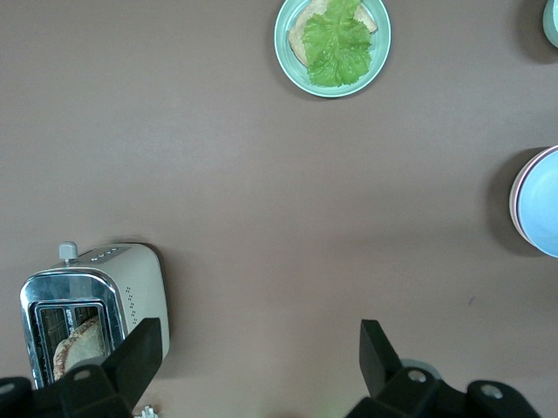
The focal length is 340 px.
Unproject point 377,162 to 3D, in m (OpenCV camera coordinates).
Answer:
(0.177, -0.093, 0.621)

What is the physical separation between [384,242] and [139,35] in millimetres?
585

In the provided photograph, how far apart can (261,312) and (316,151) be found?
33.1cm

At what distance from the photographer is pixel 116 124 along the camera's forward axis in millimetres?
620

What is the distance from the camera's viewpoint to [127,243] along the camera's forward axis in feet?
2.138

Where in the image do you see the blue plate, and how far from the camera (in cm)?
[541, 205], 60.9 cm

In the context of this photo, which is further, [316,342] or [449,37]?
[316,342]

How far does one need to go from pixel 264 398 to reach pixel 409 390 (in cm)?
68.8

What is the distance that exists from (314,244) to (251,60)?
35.4 cm

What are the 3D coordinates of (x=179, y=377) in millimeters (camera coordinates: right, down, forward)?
(-212, 341, 694)

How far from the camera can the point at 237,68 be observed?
1.972ft

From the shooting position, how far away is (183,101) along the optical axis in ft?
2.006

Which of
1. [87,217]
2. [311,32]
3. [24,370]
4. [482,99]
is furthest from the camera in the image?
[24,370]

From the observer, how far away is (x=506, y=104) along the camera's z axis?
60.1 centimetres

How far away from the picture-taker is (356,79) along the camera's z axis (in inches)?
23.23

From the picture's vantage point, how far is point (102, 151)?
62.8cm

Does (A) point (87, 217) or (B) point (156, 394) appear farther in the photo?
(B) point (156, 394)

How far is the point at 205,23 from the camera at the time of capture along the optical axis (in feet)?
1.939
